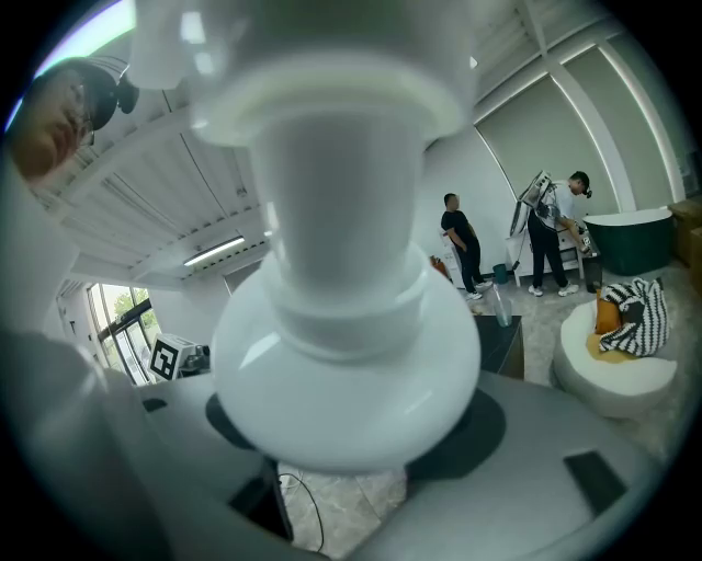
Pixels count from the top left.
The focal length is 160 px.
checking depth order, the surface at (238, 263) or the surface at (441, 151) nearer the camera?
The surface at (441, 151)
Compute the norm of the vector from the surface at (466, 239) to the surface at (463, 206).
0.83 m
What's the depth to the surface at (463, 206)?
2.47 m
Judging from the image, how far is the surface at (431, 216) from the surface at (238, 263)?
4.80 m
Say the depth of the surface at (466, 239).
2.13 m
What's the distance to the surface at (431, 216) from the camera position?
3.11 m
